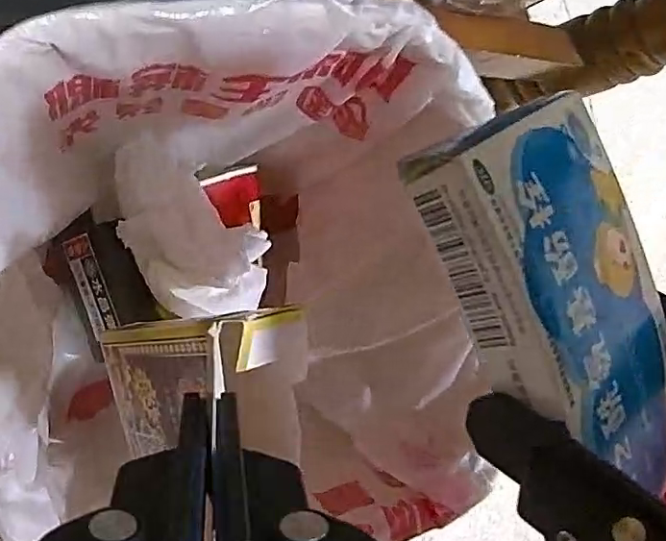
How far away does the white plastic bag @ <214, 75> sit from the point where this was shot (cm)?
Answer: The white plastic bag @ <214, 75> sits about 23.0 cm away.
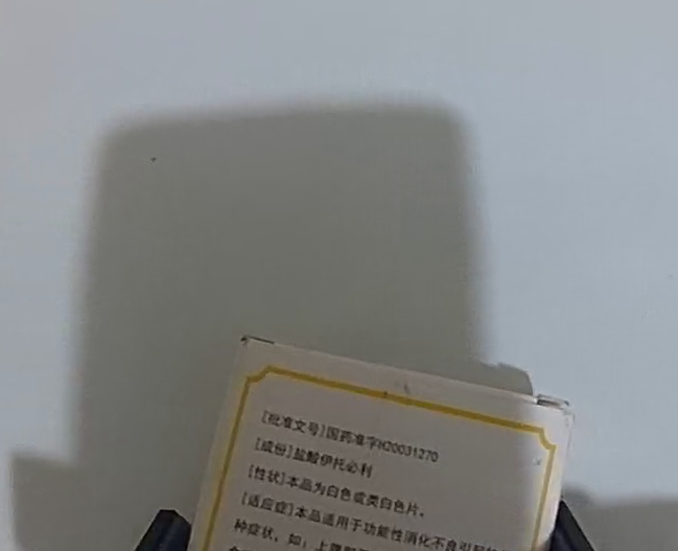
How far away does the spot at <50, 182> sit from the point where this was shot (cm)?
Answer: The spot at <50, 182> sits about 16.9 cm away.
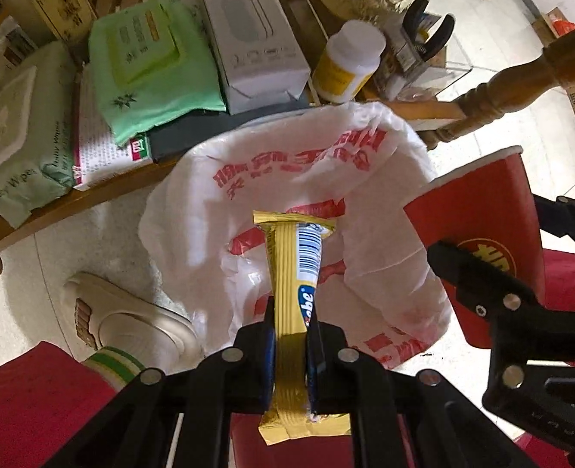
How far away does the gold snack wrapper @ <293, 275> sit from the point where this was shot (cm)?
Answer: The gold snack wrapper @ <293, 275> sits about 10.2 cm away.
